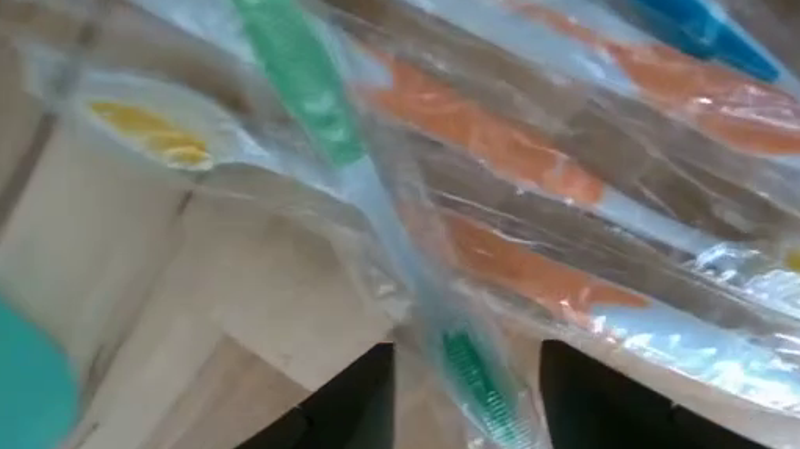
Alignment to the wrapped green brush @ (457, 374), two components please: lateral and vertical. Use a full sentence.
The gripper is lined up with the wrapped green brush @ (457, 374) once it moves 0.1 inches left and 0.5 inches down.
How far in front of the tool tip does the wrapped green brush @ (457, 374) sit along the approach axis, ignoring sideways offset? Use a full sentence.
Only counting the approach direction, the wrapped green brush @ (457, 374) is forward of the fingertip plane by 0.6 inches.
